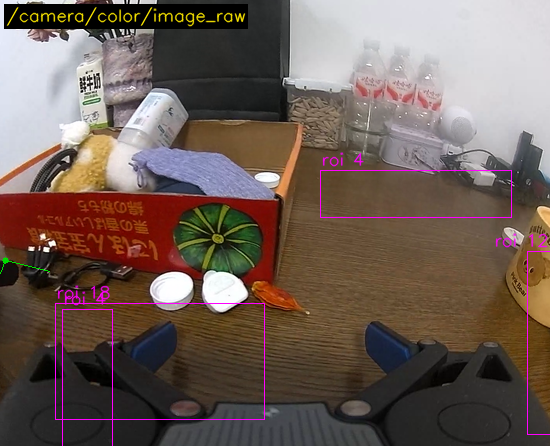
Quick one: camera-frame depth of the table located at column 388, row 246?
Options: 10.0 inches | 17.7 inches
10.0 inches

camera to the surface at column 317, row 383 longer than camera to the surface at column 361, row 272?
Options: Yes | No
No

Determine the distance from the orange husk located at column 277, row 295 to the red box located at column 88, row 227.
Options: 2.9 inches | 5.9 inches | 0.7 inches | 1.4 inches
5.9 inches

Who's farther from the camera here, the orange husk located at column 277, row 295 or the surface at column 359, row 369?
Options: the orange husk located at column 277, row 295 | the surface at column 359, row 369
the orange husk located at column 277, row 295

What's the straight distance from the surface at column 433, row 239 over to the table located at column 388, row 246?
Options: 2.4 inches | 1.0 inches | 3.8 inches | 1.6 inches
2.4 inches

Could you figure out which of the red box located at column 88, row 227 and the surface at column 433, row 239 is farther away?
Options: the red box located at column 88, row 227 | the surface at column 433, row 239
the surface at column 433, row 239

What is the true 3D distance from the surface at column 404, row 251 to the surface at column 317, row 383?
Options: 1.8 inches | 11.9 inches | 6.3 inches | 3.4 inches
6.3 inches

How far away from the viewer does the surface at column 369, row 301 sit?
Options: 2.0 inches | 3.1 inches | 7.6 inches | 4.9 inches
7.6 inches

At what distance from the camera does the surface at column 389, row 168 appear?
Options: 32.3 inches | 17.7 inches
17.7 inches

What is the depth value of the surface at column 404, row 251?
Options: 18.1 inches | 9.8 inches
9.8 inches

